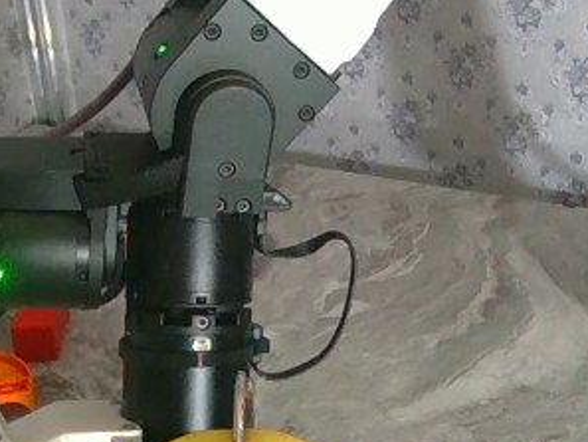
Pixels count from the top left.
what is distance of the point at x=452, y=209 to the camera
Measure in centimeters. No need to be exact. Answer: 73 centimeters.
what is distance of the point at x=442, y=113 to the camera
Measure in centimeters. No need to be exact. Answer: 83 centimeters.
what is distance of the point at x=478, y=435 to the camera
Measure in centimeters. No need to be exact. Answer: 48 centimeters.
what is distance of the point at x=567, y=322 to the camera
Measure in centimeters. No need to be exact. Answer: 58 centimeters.
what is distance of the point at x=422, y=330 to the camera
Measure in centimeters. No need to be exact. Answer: 57 centimeters.
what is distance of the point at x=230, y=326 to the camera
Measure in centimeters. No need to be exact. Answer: 33 centimeters.
